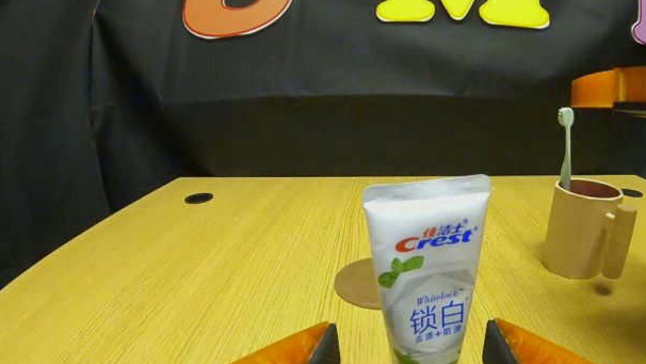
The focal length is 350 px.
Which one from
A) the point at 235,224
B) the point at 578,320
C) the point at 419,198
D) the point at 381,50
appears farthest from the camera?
the point at 381,50

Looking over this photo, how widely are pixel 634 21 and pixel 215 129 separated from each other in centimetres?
93.9

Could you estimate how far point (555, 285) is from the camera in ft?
0.837

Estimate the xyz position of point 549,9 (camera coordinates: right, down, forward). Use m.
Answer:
(0.411, -0.398, 0.475)

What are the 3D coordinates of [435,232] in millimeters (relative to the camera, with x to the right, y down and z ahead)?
(32, 17, 93)

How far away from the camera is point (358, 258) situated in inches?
14.21

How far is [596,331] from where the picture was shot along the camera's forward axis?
180 mm

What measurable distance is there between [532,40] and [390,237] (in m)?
0.639

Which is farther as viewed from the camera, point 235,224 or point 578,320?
point 235,224

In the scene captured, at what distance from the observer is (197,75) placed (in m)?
0.643

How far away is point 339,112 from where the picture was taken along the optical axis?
62.5cm

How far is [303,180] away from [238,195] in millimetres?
136

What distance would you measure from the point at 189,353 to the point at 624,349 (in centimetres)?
33.5

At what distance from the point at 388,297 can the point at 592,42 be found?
0.716 m

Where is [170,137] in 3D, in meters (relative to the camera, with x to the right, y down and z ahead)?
(-0.346, -0.110, 0.701)

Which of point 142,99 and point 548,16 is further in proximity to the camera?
point 142,99

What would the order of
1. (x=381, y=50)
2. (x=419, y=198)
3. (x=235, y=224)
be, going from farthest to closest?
(x=381, y=50)
(x=235, y=224)
(x=419, y=198)

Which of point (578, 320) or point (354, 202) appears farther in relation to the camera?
point (354, 202)

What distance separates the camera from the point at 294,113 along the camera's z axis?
64.1 centimetres

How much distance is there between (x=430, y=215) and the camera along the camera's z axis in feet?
0.301

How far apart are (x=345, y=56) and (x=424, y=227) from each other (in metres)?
0.570

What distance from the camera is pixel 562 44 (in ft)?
1.605

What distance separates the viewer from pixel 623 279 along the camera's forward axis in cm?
23.3
